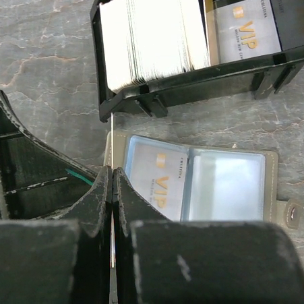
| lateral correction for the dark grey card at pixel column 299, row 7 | right |
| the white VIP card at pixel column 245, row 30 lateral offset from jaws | 13 cm right |
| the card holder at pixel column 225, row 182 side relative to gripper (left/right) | right |
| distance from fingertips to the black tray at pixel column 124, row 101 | 8 cm |
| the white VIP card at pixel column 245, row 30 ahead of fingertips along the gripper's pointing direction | 15 cm |
